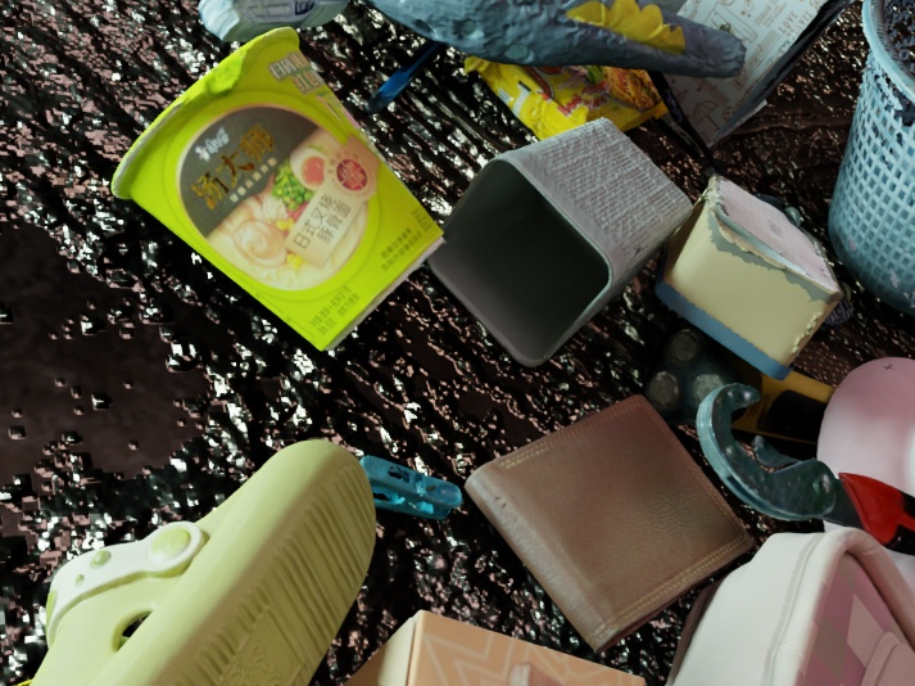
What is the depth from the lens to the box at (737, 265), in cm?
67.5
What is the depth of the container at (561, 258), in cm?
64.9
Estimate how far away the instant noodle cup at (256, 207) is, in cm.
55.1
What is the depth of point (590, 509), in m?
0.56
